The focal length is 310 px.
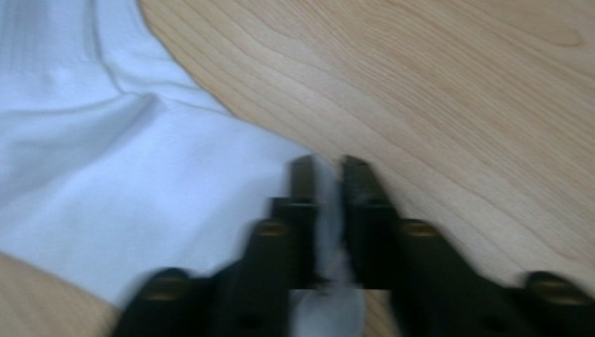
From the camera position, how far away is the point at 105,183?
0.117m

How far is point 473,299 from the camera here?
0.051 metres

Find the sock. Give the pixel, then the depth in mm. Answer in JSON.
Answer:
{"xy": [142, 184], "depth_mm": 118}

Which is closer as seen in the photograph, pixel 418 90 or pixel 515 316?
pixel 515 316

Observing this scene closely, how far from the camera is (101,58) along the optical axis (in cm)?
13.9

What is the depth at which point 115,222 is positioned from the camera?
0.367 ft

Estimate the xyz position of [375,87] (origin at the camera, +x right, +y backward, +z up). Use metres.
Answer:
(0.037, -0.145, 0.038)

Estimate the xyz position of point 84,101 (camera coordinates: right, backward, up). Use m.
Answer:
(-0.089, -0.127, 0.028)

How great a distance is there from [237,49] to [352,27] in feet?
0.192

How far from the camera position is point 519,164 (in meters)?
0.136

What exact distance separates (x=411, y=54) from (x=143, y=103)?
0.126 m

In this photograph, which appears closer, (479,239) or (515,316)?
(515,316)

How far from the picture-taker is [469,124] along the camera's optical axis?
0.140m

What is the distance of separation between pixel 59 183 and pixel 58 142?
1.7cm

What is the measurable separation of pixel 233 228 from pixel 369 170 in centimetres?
5.4

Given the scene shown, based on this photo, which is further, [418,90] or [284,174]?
[418,90]

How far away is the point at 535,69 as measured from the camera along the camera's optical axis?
0.483 ft

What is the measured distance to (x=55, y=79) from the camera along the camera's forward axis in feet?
0.436
